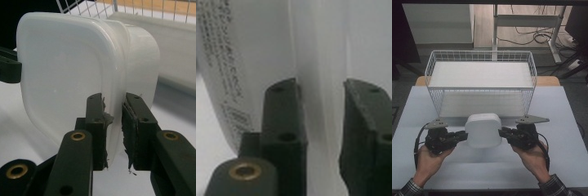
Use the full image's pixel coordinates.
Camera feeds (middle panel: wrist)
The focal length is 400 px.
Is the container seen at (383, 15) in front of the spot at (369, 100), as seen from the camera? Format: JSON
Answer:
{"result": false}
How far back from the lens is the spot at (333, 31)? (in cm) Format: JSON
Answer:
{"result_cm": 11.6}
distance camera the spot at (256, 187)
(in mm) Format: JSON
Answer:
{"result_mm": 70}
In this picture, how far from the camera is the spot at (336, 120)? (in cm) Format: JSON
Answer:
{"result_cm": 12.6}
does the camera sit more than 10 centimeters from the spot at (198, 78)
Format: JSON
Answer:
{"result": true}
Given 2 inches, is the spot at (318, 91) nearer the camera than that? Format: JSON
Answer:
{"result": false}
